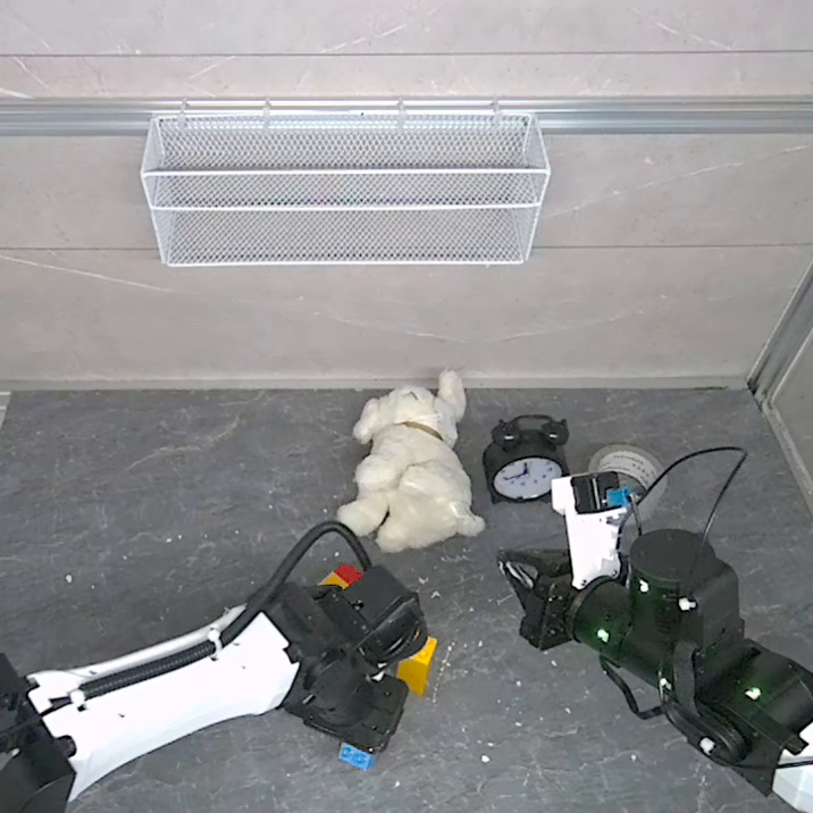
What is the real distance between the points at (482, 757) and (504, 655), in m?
0.126
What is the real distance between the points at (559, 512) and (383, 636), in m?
0.179
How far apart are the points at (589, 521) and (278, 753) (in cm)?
43.4
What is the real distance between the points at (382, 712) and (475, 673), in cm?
23.6
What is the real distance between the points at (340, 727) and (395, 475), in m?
0.336
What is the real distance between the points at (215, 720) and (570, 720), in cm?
51.0
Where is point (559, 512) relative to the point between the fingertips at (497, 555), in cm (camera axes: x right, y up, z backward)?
3.5, 4.5, 7.9
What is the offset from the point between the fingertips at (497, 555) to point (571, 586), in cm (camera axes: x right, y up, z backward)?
4.1, -1.4, 9.5
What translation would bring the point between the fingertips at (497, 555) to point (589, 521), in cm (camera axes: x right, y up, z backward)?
5.4, 3.9, 9.9
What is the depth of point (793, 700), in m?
0.552
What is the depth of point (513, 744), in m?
0.890
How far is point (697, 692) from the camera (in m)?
0.573
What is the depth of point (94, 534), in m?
1.073
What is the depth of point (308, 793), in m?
0.861
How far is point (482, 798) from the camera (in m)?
0.857
